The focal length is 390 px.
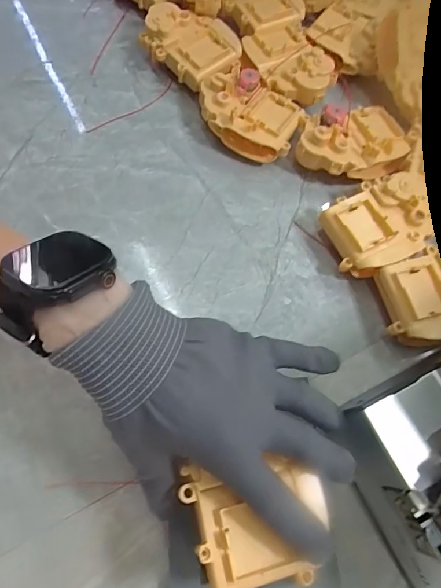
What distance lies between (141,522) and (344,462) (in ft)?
0.470

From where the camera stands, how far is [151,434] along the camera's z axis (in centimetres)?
19.4

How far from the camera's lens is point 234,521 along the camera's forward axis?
204 mm

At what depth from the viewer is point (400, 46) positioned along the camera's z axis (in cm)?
36.5

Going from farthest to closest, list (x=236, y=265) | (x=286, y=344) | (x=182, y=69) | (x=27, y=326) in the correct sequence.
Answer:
(x=182, y=69)
(x=236, y=265)
(x=286, y=344)
(x=27, y=326)

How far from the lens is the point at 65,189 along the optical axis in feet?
1.159

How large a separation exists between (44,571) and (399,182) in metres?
0.389

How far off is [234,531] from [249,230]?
0.234 m

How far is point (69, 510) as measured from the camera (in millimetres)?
265

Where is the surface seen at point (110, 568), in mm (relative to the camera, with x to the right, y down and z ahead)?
(-71, 177, 255)

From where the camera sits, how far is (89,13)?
444mm

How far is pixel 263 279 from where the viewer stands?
33.4 centimetres

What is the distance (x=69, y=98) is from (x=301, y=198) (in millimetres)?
250

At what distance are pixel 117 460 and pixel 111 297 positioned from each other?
14.3 cm

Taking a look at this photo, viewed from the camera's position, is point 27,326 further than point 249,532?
No

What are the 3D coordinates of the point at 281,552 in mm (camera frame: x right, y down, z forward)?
(31, 132, 201)

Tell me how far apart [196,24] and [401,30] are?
198 mm

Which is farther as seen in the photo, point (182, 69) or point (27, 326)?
point (182, 69)

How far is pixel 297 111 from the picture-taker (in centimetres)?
37.1

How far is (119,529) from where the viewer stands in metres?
0.262

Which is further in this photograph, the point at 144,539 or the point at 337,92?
the point at 337,92

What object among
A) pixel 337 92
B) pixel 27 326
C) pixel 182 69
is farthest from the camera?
pixel 337 92

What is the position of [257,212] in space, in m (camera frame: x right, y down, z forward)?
(0.034, -0.074, 0.359)
